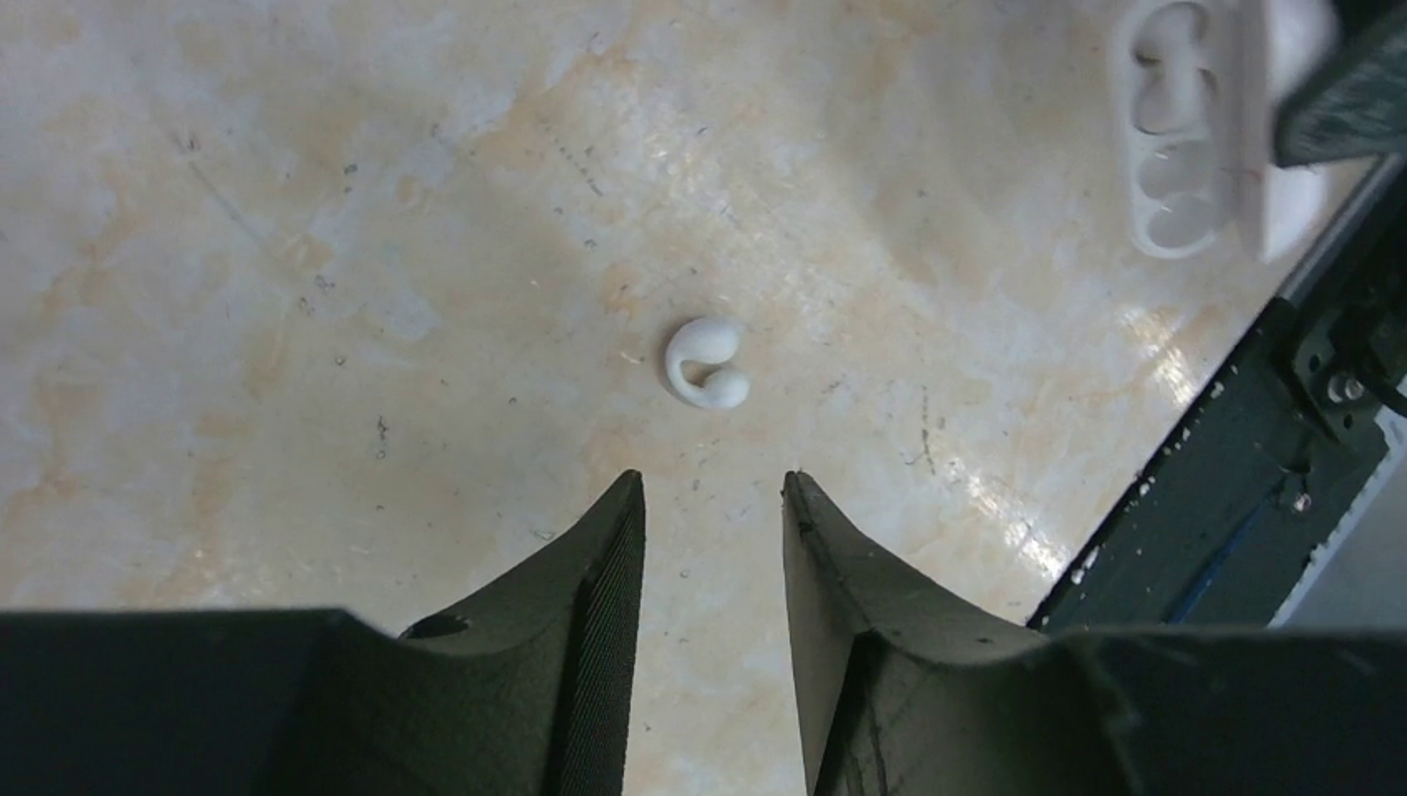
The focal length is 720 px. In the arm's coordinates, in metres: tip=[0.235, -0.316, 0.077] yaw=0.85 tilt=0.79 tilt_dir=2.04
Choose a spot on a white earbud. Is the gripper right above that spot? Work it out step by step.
White earbud: pixel (705, 340)
Spot straight below the gripper: (635, 433)
Gap right in the image ≈ 0.021 m
Gap up in the image ≈ 0.026 m
Image right, in the arm's axes = (cos(yaw), sin(yaw)) = (cos(0.85), sin(0.85)) = (0.660, 0.751)
Image up, in the arm's axes = (-sin(yaw), cos(yaw)) = (-0.751, 0.660)
Move = gap right × image right + gap up × image up = 0.021 × (0.660, 0.751) + 0.026 × (-0.751, 0.660) = (-0.006, 0.033) m
Target = tip + move = (0.235, -0.316) + (-0.006, 0.033) = (0.229, -0.283) m
Distance to move = √((-0.006)² + 0.033²) = 0.034 m
Lined up (within 0.02 m)? 0.034 ≥ 0.02, so no
